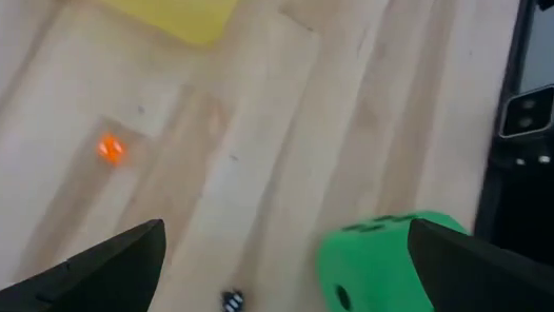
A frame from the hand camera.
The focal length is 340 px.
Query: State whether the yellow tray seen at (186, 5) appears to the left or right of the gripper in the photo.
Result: left
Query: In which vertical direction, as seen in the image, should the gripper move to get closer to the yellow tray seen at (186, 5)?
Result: up
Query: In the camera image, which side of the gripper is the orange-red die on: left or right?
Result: left
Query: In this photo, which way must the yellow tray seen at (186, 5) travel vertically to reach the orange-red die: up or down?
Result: down
